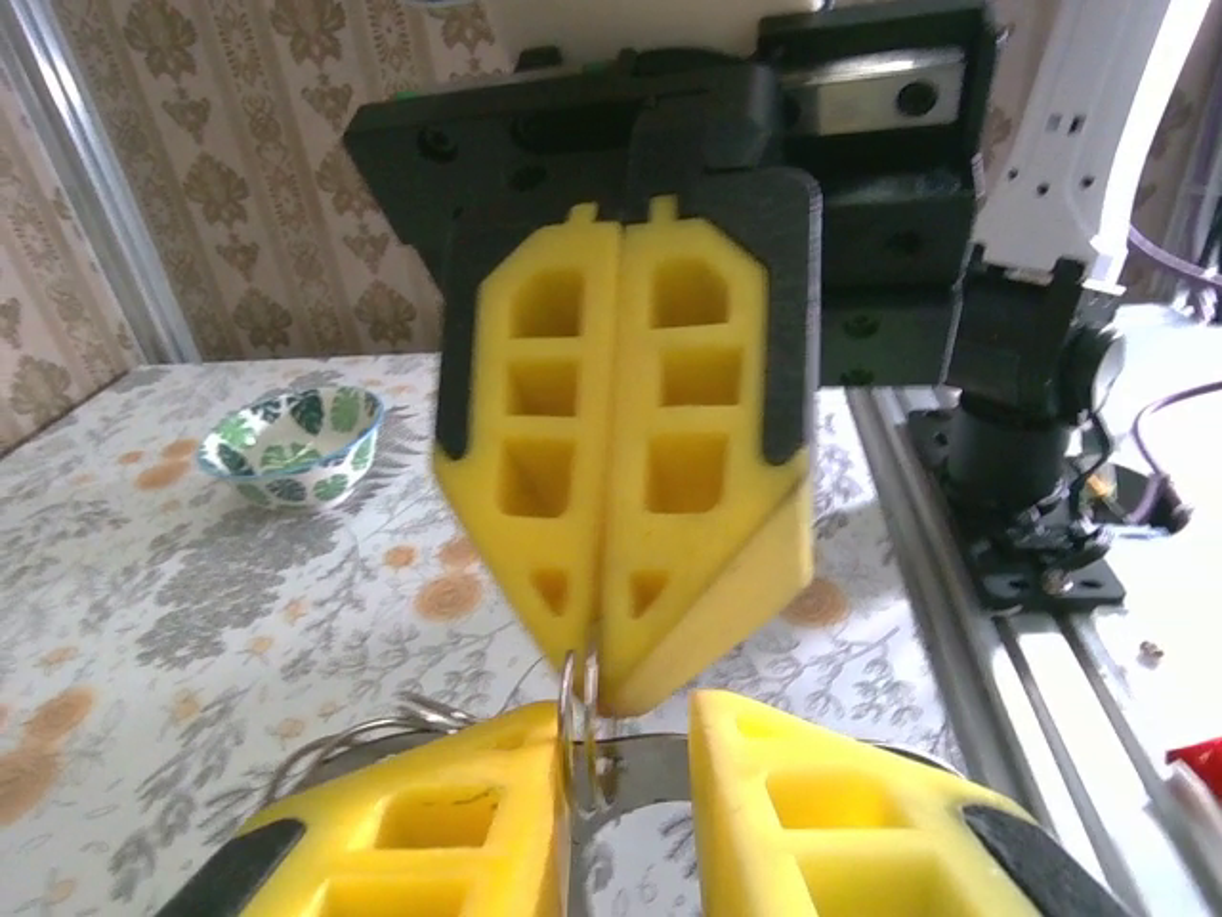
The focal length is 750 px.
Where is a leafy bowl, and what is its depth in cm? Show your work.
Pixel: (312, 425)
Edge pixels: (199, 447), (375, 447)
Apparent size = 375 - 199 = 176 px
True size ~ 11.9 cm
Depth = focal length * true size / apparent size = 750 * 11.9 / 176 = 50.7 cm
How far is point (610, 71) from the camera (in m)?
0.11
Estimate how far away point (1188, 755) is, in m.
0.29
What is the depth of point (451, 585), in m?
0.44
